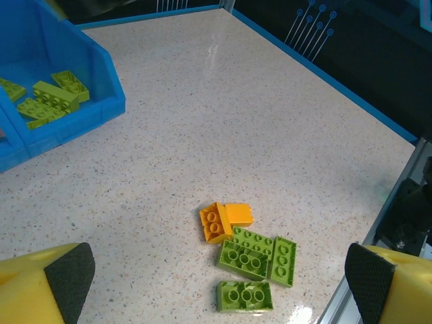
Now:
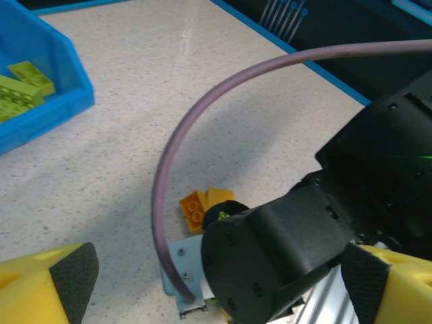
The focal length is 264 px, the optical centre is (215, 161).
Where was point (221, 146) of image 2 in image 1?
[241, 159]
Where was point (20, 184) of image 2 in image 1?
[53, 182]
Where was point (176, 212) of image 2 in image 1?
[194, 219]
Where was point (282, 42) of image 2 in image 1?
[306, 60]
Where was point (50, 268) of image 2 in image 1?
on the gripper
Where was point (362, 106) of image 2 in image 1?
[385, 126]
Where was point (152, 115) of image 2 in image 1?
[177, 125]
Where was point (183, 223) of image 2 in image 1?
[200, 231]
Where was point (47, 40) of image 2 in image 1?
[88, 52]
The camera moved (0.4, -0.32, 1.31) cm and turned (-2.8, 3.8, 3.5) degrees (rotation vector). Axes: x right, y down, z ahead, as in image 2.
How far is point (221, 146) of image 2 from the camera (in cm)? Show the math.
In image 1: (241, 159)
Lens distortion: small
Corrected for the turn = (241, 159) rotated by (2.8, -3.8, -3.5) degrees = (223, 145)
Shift in x = 223 - 221 = 2 px, too small to triangulate
Estimated depth ≈ 46.0 cm
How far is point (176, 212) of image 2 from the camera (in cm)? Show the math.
In image 1: (194, 219)
Lens distortion: small
Corrected for the turn = (194, 219) rotated by (2.8, -3.8, -3.5) degrees = (180, 208)
Shift in x = 180 - 176 = 4 px, too small to triangulate
Estimated depth ≈ 36.6 cm
